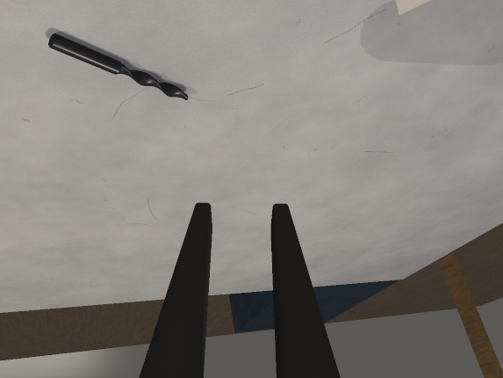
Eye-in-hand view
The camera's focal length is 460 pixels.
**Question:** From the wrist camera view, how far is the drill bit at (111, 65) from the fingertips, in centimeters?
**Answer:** approximately 11.1cm

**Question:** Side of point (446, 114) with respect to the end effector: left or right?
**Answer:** right

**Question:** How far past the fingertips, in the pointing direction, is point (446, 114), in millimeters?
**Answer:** approximately 147mm

